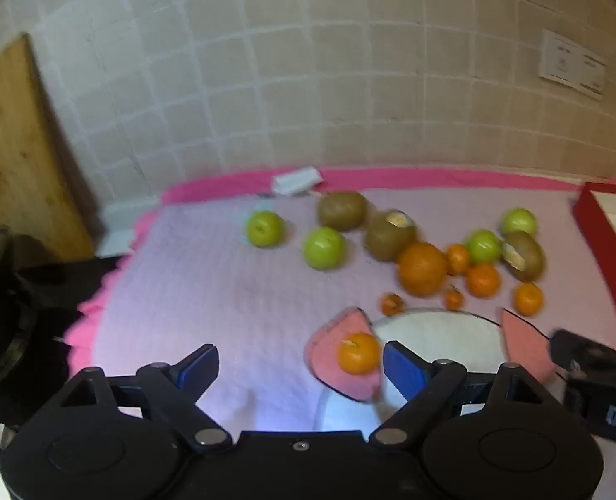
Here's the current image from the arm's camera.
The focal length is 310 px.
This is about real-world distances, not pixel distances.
Question: Please compute the straight-line distance between pixel (42, 317) and pixel (544, 153).
Answer: About 93.3 cm, straight-line.

Question: From pixel (58, 226), how far is pixel (347, 202)?
Answer: About 50.4 cm, straight-line.

Question: Pixel (56, 283) — depth?
Answer: I'd say 42.6 cm.

Question: How far into the scene is pixel (501, 158), counting from the camera?
Answer: About 44.3 cm from the camera.

